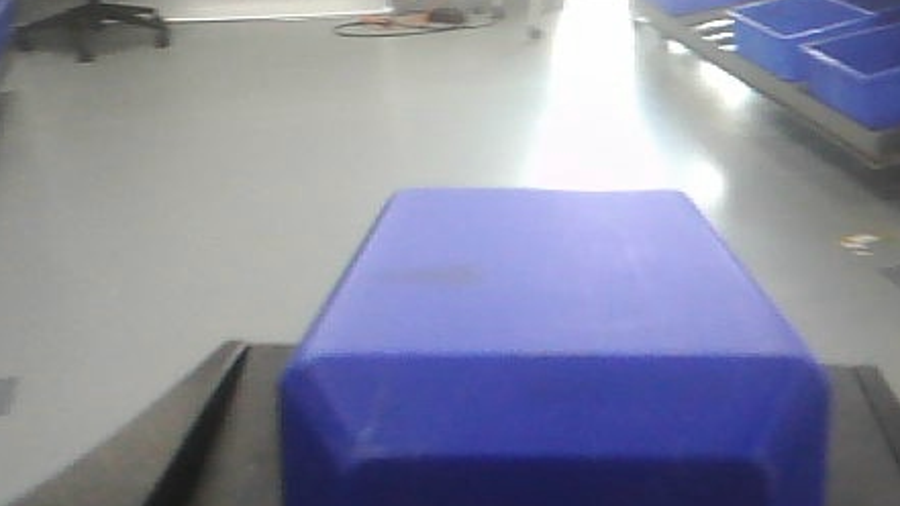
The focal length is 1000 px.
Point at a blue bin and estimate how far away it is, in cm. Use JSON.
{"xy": [772, 27], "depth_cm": 331.4}
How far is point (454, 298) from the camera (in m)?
0.096
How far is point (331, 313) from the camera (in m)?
0.093
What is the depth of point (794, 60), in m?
2.985
